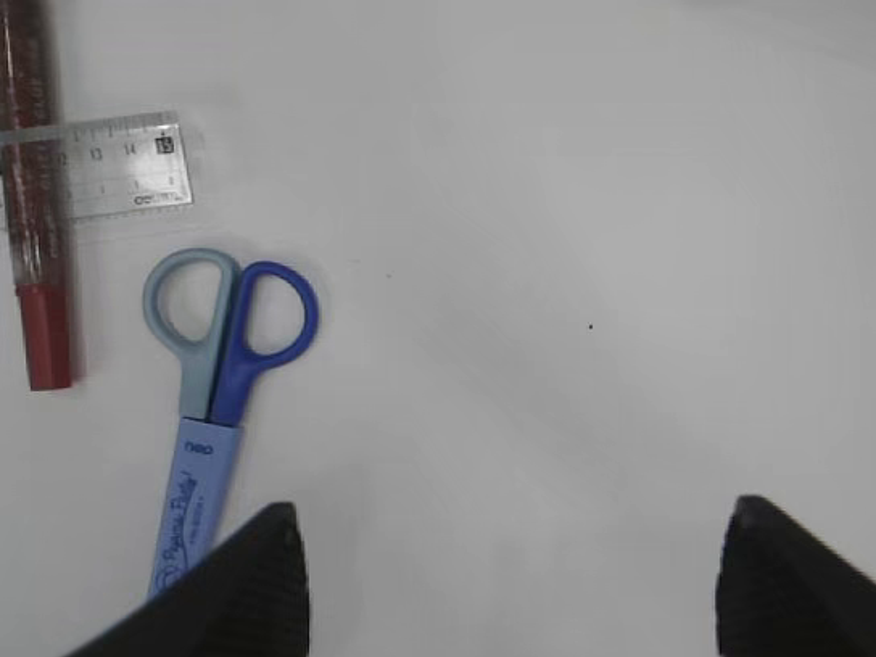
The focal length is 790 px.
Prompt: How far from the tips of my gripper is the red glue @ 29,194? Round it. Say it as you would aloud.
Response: twenty centimetres

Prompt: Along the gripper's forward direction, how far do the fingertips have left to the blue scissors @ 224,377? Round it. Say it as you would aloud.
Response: thirteen centimetres

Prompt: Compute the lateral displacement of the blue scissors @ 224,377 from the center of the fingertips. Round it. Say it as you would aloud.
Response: left nine centimetres

